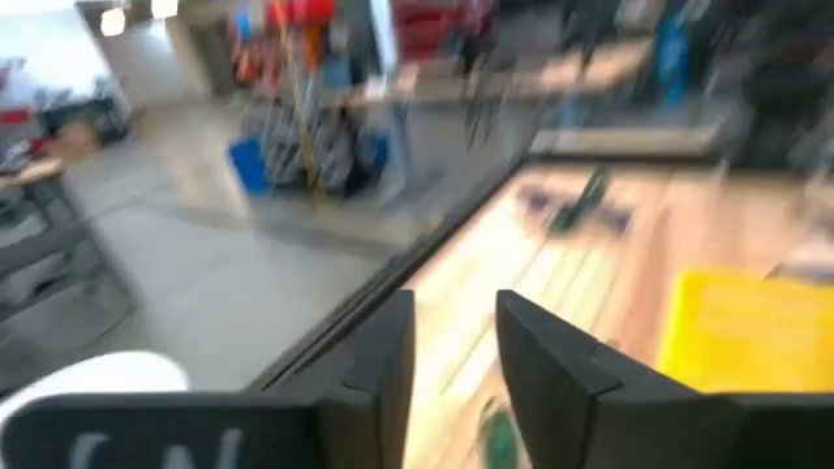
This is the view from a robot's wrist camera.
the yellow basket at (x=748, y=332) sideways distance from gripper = Right 26 centimetres
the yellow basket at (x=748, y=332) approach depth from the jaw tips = 20 centimetres
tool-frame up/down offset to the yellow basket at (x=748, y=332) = Down 13 centimetres
